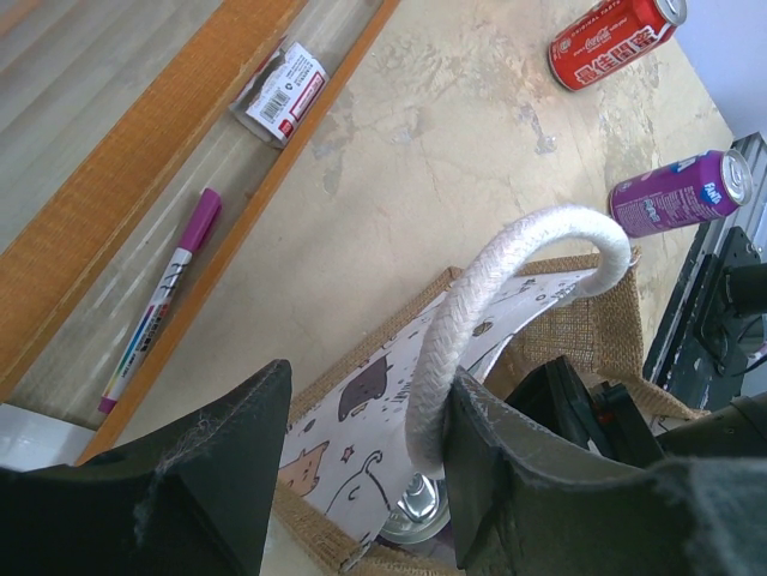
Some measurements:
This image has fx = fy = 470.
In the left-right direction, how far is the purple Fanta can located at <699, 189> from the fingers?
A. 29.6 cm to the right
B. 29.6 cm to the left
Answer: A.
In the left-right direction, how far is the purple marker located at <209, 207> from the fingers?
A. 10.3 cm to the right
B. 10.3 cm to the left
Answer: B.
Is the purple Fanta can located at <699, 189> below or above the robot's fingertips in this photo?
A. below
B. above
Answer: B.
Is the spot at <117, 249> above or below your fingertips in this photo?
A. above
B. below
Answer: A.
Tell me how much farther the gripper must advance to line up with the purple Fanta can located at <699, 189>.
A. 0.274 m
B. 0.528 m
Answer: A.
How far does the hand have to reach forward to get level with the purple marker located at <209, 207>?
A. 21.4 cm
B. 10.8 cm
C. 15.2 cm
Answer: C.
